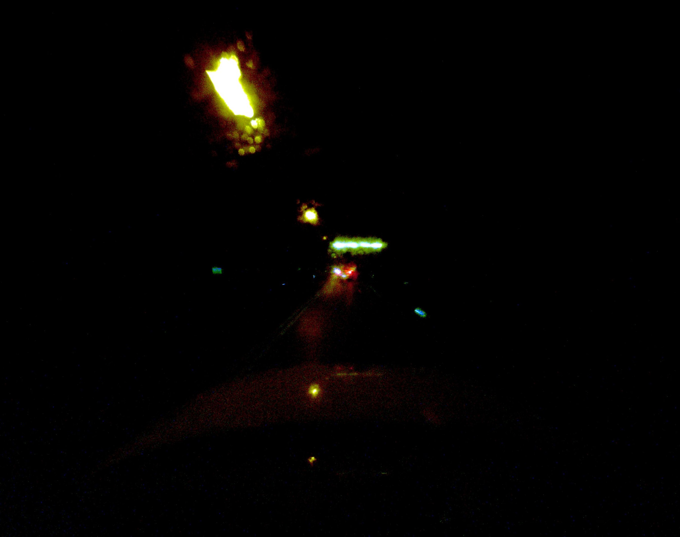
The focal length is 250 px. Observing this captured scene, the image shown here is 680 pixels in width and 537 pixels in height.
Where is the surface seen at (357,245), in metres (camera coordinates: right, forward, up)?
(1.94, 38.09, 3.15)

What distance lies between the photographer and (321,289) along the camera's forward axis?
18522 millimetres

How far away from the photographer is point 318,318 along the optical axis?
8062 mm

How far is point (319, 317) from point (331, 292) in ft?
98.8

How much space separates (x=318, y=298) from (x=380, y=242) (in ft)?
85.7

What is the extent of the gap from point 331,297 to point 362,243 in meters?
9.27

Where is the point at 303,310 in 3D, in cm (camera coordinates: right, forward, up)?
(-152, 936, -158)

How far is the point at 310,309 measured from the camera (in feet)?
32.1

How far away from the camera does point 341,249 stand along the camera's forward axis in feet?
125

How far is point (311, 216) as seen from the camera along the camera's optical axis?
54.0 ft

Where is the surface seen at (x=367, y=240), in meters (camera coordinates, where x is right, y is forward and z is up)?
(3.39, 38.04, 3.85)

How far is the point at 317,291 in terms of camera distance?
16812mm

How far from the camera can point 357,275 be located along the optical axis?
38123 millimetres

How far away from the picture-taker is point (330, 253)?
38.1m

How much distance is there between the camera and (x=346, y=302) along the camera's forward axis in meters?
37.9
